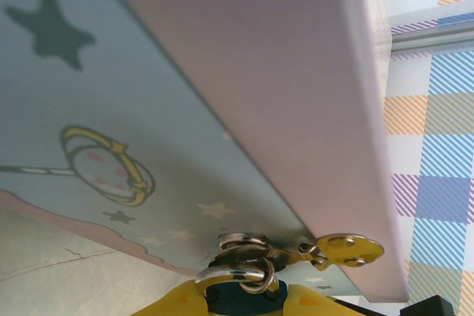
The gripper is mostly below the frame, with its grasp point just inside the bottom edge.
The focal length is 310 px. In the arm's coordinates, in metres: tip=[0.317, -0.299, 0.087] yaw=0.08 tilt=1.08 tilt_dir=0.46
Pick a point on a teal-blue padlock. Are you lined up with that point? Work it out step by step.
Teal-blue padlock: pixel (238, 300)
Going straight down, the gripper lands at: (247, 304)
Offset right in the picture ≈ -0.007 m
Offset up in the picture ≈ 0.005 m
Picture right, in the arm's axes = (cos(yaw), sin(yaw)) = (cos(0.08), sin(0.08)) = (0.997, 0.080)
Picture up, in the arm's axes = (-sin(yaw), cos(yaw)) = (-0.080, 0.997)
Move = offset right × picture right + offset up × picture up = -0.007 × (0.997, 0.080) + 0.005 × (-0.080, 0.997) = (-0.007, 0.004) m
Target = tip + move = (0.317, -0.299) + (-0.007, 0.004) = (0.310, -0.295) m
Distance to move = √((-0.007)² + 0.004²) = 0.008 m
Lined up (within 0.02 m)? 0.008 < 0.02, so yes
